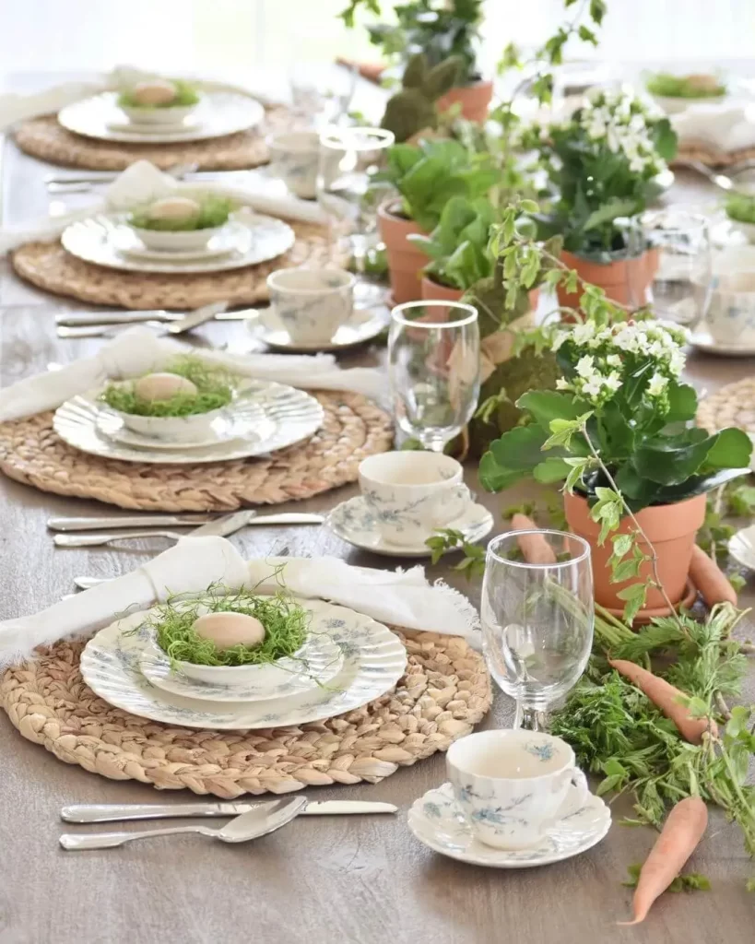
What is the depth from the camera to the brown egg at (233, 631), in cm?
235.6
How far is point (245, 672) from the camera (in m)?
2.333
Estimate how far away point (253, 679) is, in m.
2.347
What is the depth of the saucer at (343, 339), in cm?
322.5
